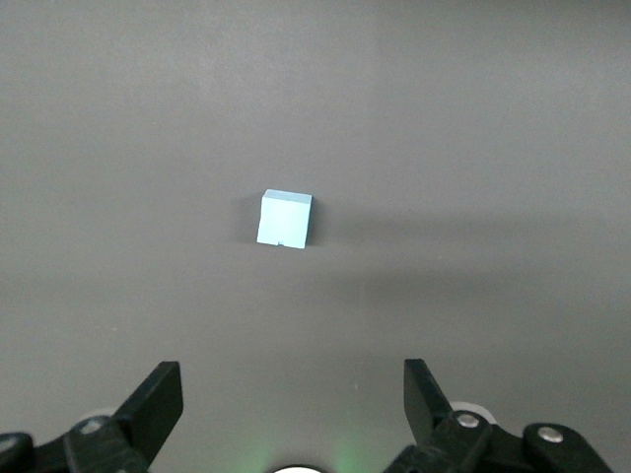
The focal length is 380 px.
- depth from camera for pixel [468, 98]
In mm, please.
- 492 millimeters
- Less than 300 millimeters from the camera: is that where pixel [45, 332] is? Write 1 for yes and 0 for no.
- 0
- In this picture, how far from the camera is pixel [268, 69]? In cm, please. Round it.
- 48 centimeters
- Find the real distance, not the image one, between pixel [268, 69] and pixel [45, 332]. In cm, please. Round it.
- 52 centimeters
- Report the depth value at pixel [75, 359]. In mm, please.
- 606 millimeters
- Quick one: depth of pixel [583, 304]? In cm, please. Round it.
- 58 centimeters
